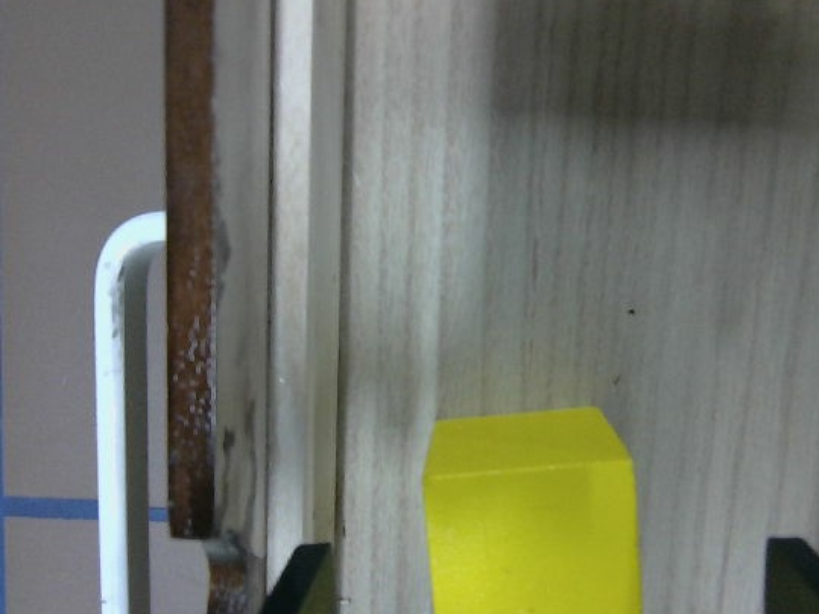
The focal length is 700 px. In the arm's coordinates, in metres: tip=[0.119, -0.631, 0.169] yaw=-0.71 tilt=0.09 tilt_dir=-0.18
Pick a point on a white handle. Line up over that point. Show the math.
White handle: pixel (126, 256)
Spot straight below the gripper: (542, 550)
Offset right in the picture ≈ -0.097 m
Offset up in the picture ≈ 0.070 m
Picture right, in the arm's axes = (cos(yaw), sin(yaw)) = (cos(-0.71), sin(-0.71)) = (0.758, -0.652)
Picture up, in the arm's axes = (-sin(yaw), cos(yaw)) = (0.652, 0.758)
Move = offset right × picture right + offset up × picture up = -0.097 × (0.758, -0.652) + 0.070 × (0.652, 0.758) = (-0.028, 0.116) m
New position = tip + move = (0.119, -0.631) + (-0.028, 0.116) = (0.091, -0.515) m
Length of the move = √((-0.028)² + 0.116²) = 0.119 m
Lined up to begin with (within 0.02 m)? 0.119 ≥ 0.02, so no
